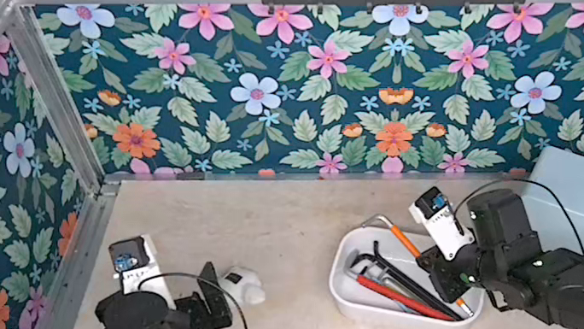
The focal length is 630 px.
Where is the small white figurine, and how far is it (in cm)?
(242, 282), 102.8 cm
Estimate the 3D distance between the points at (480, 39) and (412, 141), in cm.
23.9
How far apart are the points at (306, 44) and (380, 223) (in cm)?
33.6
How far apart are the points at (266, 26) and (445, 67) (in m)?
0.310
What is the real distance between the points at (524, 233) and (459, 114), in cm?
47.9
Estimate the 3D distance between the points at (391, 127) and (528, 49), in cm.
27.8
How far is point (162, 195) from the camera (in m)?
1.205
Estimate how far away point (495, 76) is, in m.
1.094
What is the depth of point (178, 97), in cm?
112.0
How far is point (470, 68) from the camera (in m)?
1.085
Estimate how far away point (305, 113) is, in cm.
115.6
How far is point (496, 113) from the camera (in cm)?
115.3
